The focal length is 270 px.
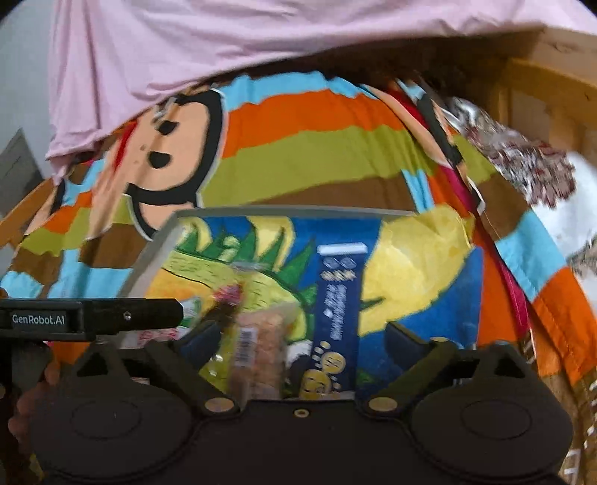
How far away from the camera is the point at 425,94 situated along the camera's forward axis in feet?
1.093

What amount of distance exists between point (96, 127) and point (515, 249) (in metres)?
0.900

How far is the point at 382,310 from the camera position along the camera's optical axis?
0.708 ft

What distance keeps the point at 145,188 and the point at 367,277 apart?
341 millimetres

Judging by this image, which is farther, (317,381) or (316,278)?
(316,278)

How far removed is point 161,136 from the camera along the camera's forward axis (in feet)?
1.300

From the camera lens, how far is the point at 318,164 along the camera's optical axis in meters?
0.315

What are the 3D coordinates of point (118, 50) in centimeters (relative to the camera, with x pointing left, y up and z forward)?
(48.5, 54.8, 46.2)

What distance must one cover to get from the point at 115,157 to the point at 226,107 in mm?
238

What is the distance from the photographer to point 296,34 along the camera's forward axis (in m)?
0.336

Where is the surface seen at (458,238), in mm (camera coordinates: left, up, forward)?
(-125, 15, 197)

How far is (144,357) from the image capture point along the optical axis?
2.92 inches

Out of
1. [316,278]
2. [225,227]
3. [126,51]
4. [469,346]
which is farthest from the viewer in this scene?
[126,51]

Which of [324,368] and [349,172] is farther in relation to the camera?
[349,172]

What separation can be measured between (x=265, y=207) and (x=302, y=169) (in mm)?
68

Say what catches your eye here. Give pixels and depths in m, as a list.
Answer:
- pink sheet (224, 45): 0.383 m
- blue stick packet (338, 310): 0.219 m

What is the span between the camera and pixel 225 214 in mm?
321

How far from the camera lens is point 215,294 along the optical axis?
280mm
